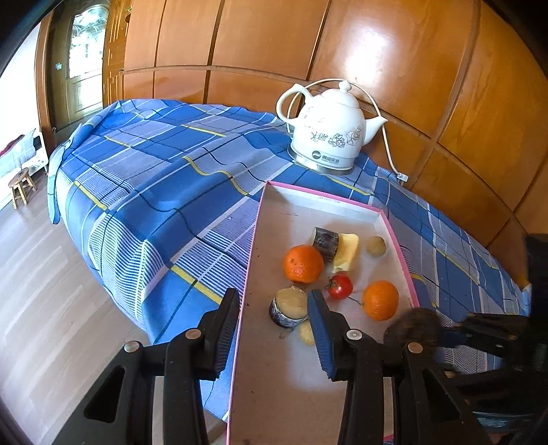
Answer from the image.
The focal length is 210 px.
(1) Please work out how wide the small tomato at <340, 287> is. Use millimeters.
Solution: 26
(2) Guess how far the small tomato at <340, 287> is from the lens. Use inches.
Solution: 7.7
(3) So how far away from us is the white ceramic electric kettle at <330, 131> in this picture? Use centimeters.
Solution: 34.7
